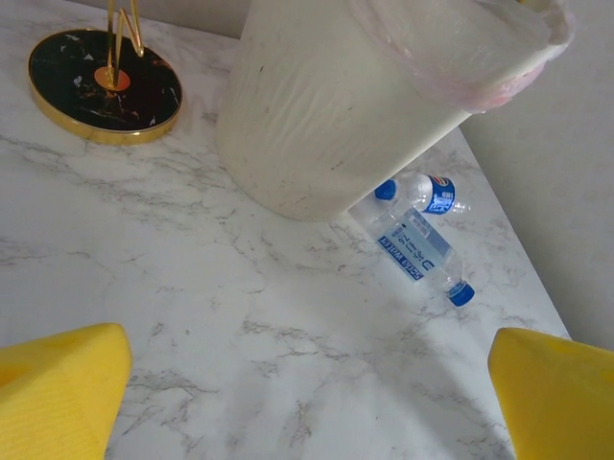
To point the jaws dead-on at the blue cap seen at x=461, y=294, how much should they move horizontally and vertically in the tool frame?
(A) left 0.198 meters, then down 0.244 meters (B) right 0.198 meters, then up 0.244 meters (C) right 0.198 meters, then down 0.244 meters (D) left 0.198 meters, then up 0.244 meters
(C)
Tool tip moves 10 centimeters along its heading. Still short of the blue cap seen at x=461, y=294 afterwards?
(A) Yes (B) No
(A)
